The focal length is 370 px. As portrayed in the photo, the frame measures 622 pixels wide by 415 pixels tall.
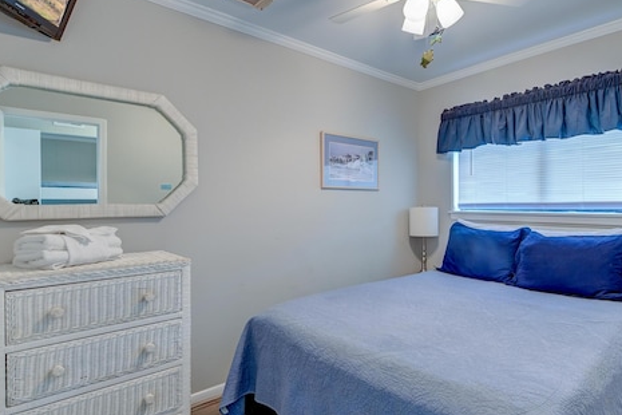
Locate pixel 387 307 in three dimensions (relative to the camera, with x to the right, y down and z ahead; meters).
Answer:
(0.43, 0.55, 2.04)

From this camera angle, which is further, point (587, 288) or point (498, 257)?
point (498, 257)

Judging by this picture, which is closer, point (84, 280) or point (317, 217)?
point (84, 280)

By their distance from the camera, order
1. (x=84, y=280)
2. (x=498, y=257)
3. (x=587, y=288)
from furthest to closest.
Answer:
(x=498, y=257), (x=587, y=288), (x=84, y=280)

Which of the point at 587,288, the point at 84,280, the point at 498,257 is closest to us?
the point at 84,280

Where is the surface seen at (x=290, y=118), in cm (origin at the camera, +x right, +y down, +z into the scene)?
(-14, -69, 290)

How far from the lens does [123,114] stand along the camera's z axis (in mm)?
2224

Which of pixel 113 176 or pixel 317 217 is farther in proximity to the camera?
pixel 317 217

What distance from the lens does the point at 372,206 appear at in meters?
3.43

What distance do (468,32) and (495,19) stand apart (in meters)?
0.23

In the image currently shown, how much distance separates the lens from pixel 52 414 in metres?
1.64

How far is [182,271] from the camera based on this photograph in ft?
6.43

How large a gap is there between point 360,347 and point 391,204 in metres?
2.24

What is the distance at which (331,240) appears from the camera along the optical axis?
314cm

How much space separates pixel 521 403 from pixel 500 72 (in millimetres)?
2873

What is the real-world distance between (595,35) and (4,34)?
3562 millimetres

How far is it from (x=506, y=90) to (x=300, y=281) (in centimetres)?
237

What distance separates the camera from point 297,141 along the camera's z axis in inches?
115

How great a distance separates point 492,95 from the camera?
3.14 meters

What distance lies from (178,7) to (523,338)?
2638 millimetres

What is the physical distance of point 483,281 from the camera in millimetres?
2634

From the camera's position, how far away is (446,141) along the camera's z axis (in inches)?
136

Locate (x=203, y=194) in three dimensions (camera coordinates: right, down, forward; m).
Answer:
(-0.67, -0.08, 2.49)
